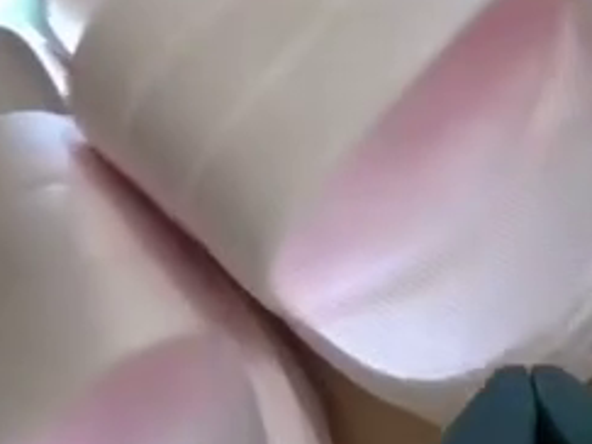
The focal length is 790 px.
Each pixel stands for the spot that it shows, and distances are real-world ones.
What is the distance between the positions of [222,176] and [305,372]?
0.167 ft

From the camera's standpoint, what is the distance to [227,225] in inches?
6.09

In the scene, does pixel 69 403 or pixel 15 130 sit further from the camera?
pixel 15 130

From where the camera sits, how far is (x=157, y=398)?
16.5 cm

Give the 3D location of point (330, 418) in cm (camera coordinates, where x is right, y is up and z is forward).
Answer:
(0.8, -4.3, 17.4)

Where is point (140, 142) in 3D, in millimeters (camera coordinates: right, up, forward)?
(-31, 16, 172)

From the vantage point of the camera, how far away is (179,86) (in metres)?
0.167

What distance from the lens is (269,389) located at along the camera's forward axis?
16.2cm

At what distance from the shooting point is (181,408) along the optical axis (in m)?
0.167

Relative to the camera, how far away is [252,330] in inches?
6.69

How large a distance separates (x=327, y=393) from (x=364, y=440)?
1.5 centimetres

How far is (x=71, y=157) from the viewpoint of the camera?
0.189 m

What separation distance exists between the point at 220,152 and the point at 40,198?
0.048m

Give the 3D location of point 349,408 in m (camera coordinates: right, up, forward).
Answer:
(0.012, -0.041, 0.173)

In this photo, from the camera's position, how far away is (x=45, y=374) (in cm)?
16.3

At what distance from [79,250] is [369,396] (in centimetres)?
6.7

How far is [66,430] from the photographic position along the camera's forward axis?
0.532ft

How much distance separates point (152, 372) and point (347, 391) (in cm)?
4.2
